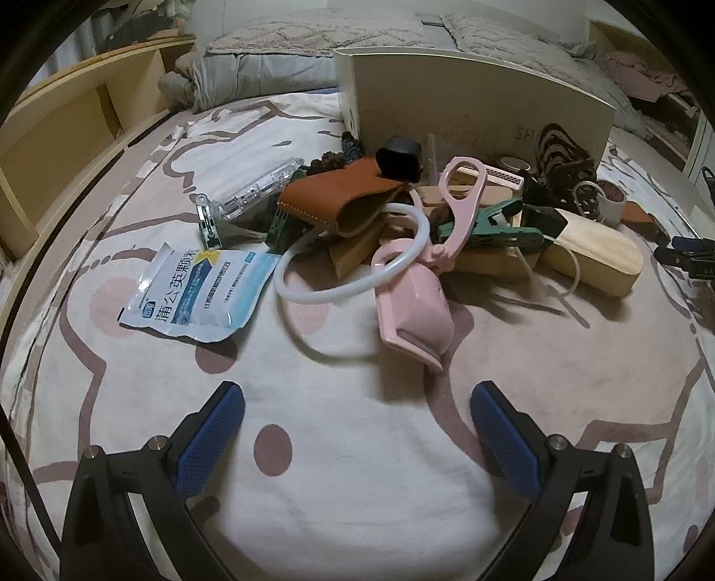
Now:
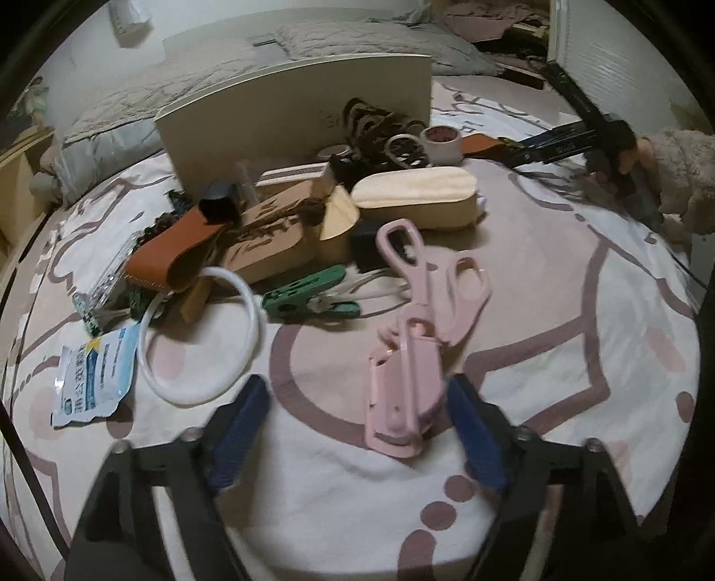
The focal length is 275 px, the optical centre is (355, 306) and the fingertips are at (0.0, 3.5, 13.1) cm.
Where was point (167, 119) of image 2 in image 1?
[365, 60]
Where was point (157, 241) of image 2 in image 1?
[326, 177]
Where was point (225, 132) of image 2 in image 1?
[422, 98]
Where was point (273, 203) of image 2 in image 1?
[465, 192]
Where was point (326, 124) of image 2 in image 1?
[515, 134]
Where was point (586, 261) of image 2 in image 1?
[687, 374]
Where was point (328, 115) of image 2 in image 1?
[521, 126]
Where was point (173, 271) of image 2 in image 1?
[343, 213]
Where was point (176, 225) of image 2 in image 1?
[348, 167]
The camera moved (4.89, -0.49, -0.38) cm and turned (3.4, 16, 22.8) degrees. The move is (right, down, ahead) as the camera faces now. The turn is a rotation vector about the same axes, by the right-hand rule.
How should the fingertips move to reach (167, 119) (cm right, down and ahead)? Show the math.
In image 1: (365, 60)
Lens distortion: too large to triangulate
Depth by eye: about 13.5 cm
Right of the camera: about -14.2 cm
Down from the camera: about -14.1 cm
Offset = (right, down, depth) - fingertips = (-14.2, -14.1, 13.5) - (0.0, 3.5, 13.1) = (-14.2, -17.6, 0.4) cm
Between the fingers? no
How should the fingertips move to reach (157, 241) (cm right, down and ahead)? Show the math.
In image 1: (326, 177)
Lens distortion: too large to triangulate
Depth by eye: about 13.7 cm
Right of the camera: about -12.5 cm
Down from the camera: about -4.1 cm
Offset = (right, down, depth) - fingertips = (-12.5, -4.1, 13.7) - (0.0, 3.5, 13.1) = (-12.5, -7.6, 0.6) cm
Between the fingers? no
